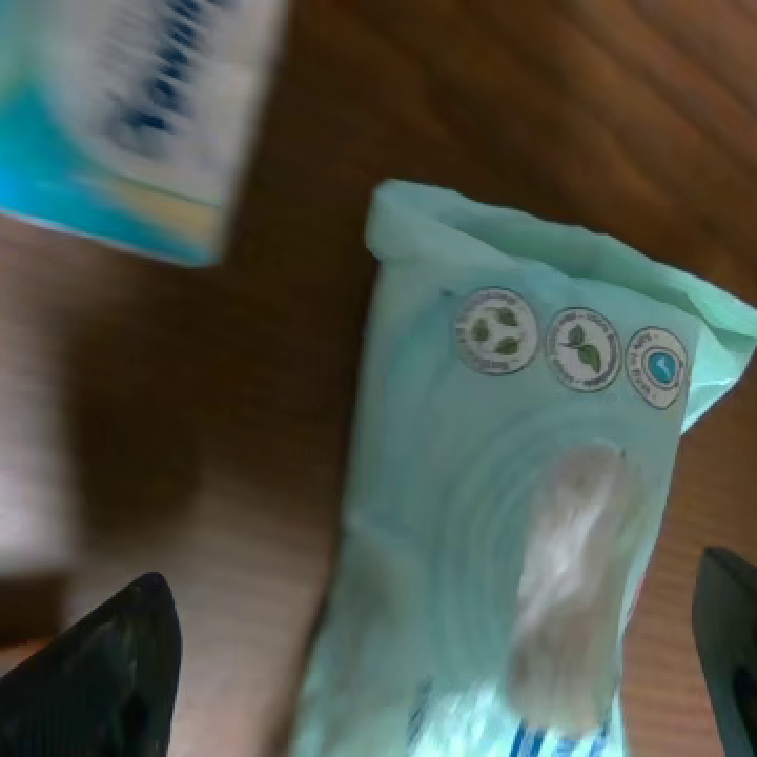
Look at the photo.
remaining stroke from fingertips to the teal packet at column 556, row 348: 3 centimetres.
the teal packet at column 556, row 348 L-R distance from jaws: Right 2 centimetres.
